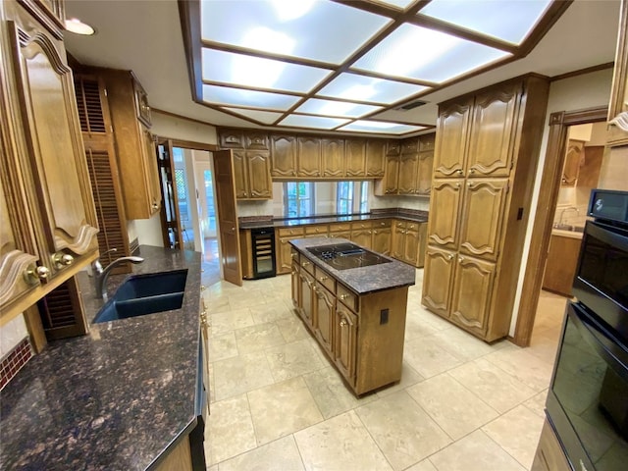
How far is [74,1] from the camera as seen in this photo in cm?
113

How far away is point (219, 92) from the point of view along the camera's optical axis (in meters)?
2.27

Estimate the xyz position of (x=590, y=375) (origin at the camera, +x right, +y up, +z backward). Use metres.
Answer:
(0.90, -0.45, -0.82)

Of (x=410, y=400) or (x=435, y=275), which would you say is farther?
(x=435, y=275)

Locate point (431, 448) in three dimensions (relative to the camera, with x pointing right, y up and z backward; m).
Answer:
(0.72, -1.31, -1.55)

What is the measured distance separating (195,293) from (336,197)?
17.1 ft

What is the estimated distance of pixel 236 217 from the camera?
374cm

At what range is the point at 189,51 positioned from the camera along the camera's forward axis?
151cm

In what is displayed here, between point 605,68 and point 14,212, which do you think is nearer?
point 14,212

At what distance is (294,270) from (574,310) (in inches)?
94.1

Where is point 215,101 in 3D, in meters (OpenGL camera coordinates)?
(-0.99, 1.34, -2.53)

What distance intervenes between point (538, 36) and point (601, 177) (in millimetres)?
1157

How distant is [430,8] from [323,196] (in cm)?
581

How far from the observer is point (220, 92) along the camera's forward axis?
227cm

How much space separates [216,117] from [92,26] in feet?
6.39

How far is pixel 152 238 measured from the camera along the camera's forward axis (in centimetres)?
305

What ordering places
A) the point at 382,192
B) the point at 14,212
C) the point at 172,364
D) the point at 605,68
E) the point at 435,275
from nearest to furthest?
1. the point at 14,212
2. the point at 172,364
3. the point at 605,68
4. the point at 435,275
5. the point at 382,192

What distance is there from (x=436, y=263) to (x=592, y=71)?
78.9 inches

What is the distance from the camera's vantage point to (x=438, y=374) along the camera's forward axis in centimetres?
217

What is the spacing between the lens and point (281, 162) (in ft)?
14.0

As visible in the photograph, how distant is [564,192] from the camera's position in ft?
13.3

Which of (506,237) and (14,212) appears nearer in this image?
(14,212)

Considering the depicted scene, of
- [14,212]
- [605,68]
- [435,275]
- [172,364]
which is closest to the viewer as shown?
[14,212]
